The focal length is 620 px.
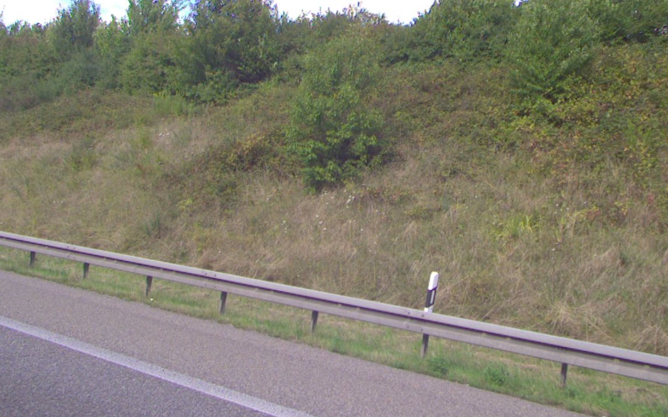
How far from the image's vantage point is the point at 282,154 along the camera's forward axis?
21.2 m

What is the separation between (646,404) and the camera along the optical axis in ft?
28.7

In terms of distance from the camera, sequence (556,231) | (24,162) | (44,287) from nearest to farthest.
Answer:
(44,287) → (556,231) → (24,162)

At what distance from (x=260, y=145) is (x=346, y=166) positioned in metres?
3.72

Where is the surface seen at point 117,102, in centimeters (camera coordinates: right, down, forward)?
(-1133, -533, 3349)

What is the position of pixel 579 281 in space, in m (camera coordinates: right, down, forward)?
(4.88, 1.38, 12.08)

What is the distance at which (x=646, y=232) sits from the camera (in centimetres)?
1348

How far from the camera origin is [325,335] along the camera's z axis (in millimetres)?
9889

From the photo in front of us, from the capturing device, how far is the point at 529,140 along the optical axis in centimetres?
1829

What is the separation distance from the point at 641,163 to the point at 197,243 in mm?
11433

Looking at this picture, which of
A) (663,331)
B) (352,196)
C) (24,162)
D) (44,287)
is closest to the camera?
(663,331)

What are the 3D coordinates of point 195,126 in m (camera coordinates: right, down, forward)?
(-5.75, -3.28, 26.37)

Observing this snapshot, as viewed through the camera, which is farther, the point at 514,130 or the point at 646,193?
the point at 514,130

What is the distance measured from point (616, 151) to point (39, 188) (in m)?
20.0

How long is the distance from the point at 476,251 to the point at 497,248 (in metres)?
0.52

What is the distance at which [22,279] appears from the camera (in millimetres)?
12197

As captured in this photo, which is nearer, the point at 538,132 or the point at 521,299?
the point at 521,299

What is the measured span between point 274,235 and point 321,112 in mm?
3845

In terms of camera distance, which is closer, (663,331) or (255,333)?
(255,333)

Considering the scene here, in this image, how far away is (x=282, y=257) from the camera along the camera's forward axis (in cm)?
1553

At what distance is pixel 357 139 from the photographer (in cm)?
1932

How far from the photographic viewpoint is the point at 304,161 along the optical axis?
2119 cm

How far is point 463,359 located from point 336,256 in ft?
17.1
